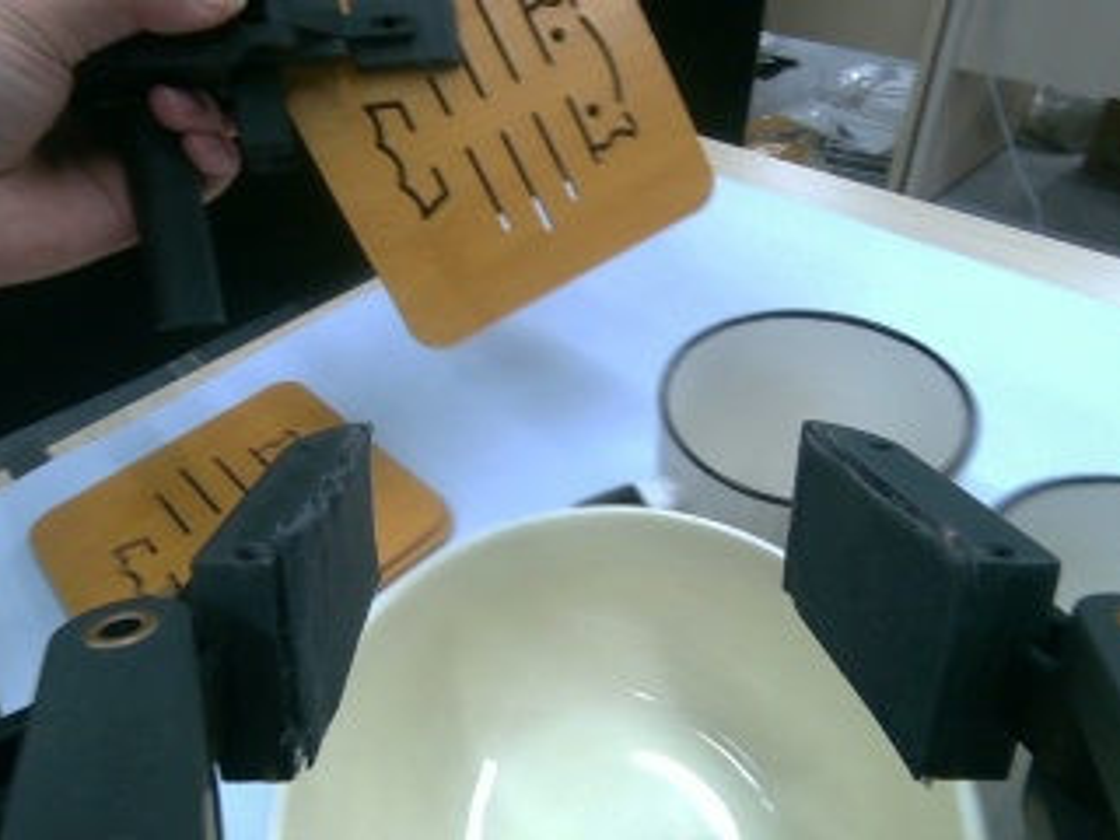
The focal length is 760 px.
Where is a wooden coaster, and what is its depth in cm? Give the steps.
Pixel: (512, 162)
Opposite edges: (347, 219), (654, 51)
Size in pixels = sqrt((654 - 347)^2 + (219 - 51)^2) = 350 px
Real size: about 14.2 cm
Distance = focal length * real size / size in pixels = 760 * 14.2 / 350 = 30.8 cm
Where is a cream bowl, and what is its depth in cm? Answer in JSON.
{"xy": [600, 691], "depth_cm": 20.1}
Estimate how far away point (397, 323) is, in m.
0.443
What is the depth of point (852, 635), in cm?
8.4
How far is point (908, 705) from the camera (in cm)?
7.4
